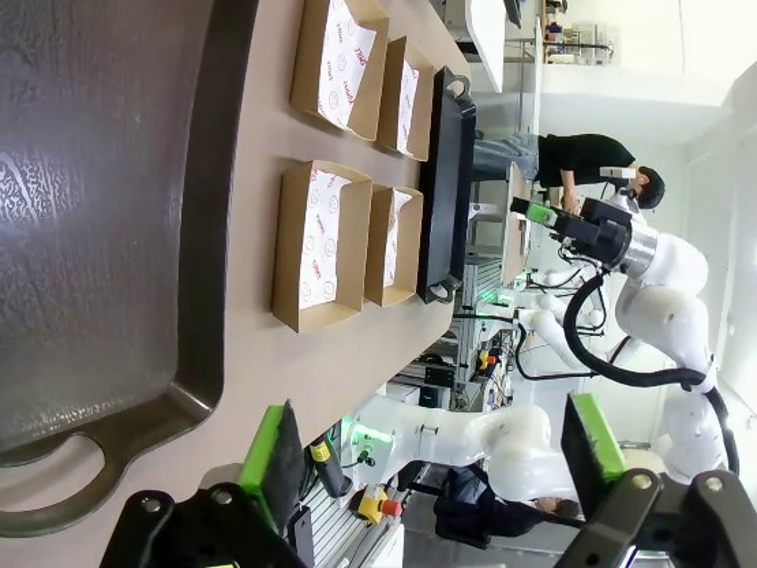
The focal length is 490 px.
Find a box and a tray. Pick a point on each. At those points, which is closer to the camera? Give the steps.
Box: pixel (356, 195), depth ≈ 51.5 cm
Tray: pixel (126, 55), depth ≈ 21.8 cm
Comparison: 21.8 < 51.5
Closer: tray
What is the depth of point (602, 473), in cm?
9.4
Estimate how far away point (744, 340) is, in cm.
314.5
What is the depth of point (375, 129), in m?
0.53
